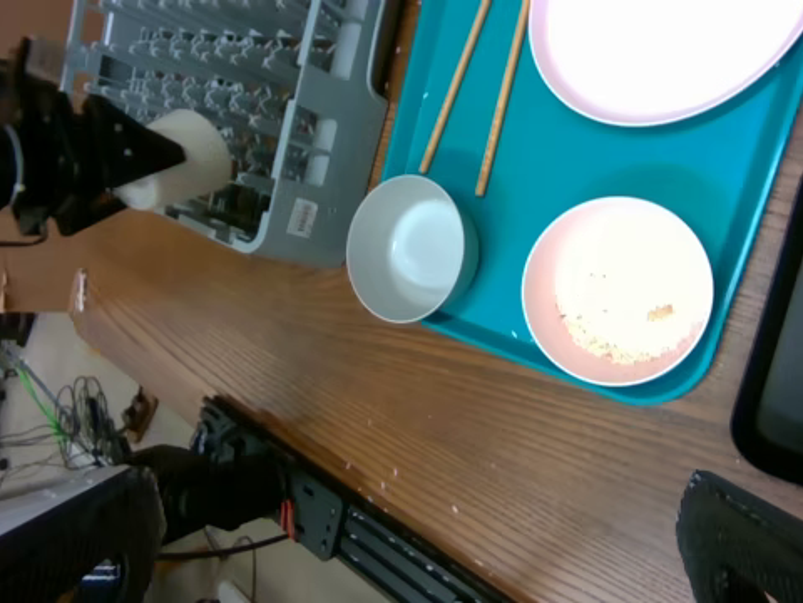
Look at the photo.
* **EE vertical move in image to aim at the round white plate @ x=646, y=61:** Up
* **the round white plate @ x=646, y=61 depth estimate:** 37.6 centimetres
* **the round white plate @ x=646, y=61 side relative to gripper (left/right):** Right
